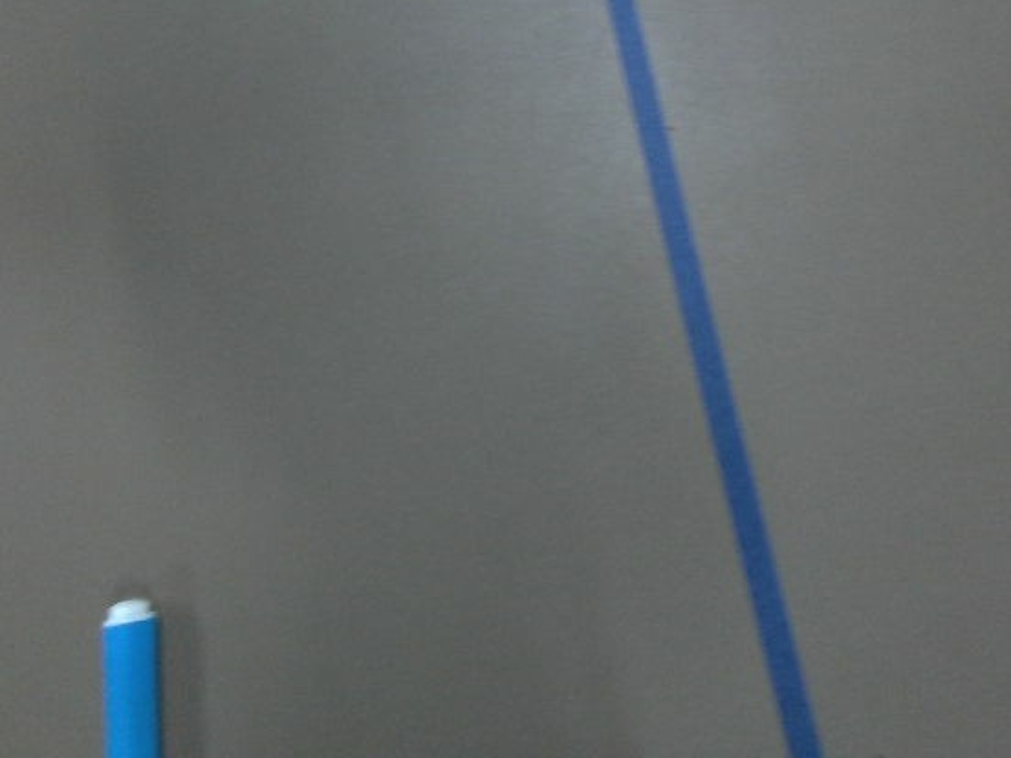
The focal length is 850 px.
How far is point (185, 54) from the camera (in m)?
0.326
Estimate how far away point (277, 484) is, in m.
0.288
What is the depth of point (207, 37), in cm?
32.7
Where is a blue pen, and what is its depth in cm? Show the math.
Pixel: (132, 625)
Edges: (105, 679), (158, 678)
Size in the image = √((158 − 105)² + (679 − 678)²) = 53 px
Physical size ≈ 1.7 cm
Depth = focal length × physical size / size in the image = 850 × 1.7 / 53 = 27.3 cm
